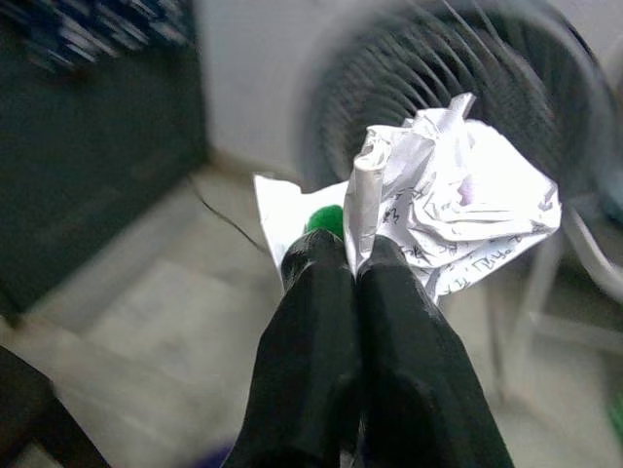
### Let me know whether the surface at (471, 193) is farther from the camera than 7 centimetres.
Yep

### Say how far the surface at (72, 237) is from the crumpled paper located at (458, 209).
107.4 centimetres

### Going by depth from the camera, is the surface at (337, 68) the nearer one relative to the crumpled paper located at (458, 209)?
Nope

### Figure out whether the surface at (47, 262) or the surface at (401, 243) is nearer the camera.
The surface at (401, 243)

